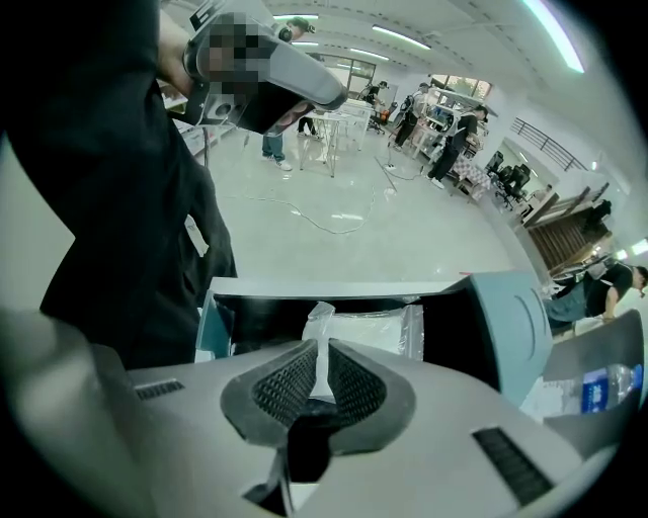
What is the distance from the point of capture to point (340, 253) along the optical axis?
118.9cm

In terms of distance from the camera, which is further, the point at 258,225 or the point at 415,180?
the point at 415,180

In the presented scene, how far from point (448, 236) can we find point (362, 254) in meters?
1.185

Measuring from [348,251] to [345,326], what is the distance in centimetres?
110.0

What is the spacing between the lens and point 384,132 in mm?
3046

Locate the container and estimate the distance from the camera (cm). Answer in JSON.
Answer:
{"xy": [258, 320], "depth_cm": 11.7}

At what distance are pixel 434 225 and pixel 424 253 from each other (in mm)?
536

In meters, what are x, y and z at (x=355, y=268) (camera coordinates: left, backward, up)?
(-0.245, -1.143, -0.051)

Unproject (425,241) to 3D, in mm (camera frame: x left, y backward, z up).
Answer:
(-1039, -1378, 210)

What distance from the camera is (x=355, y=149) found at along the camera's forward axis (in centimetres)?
224.6

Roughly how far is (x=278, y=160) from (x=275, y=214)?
962 millimetres

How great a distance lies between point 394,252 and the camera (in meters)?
1.260

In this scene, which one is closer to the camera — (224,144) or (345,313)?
(345,313)

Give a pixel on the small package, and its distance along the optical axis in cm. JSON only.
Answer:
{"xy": [365, 330], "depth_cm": 12.6}

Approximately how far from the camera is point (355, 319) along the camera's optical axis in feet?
0.420

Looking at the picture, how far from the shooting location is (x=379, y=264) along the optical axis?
1.184m

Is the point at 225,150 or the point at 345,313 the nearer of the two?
the point at 345,313

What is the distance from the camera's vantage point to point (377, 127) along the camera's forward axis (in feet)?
9.869

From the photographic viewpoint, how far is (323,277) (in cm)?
107.9
